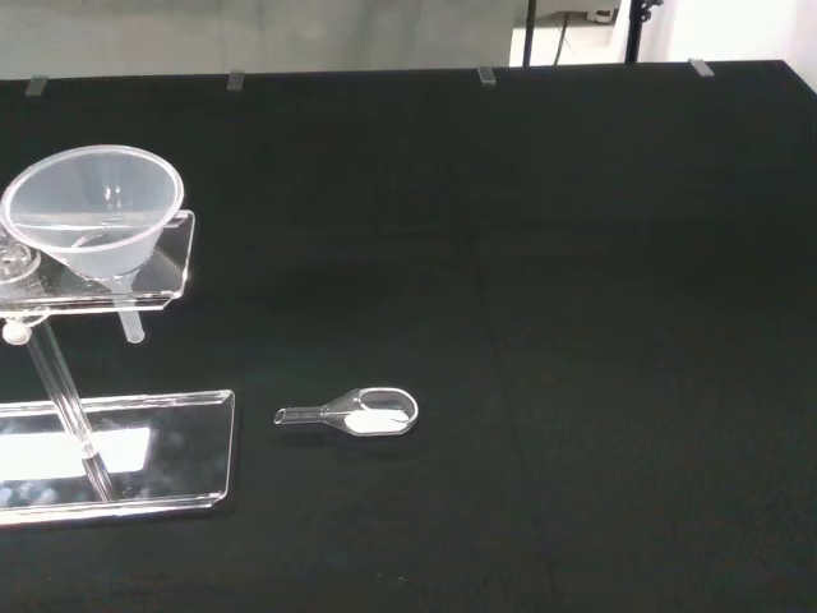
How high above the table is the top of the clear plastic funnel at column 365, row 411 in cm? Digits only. 1.9
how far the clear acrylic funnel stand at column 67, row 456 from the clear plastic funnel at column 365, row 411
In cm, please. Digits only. 21.2
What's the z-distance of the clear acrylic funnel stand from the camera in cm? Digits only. 55.5
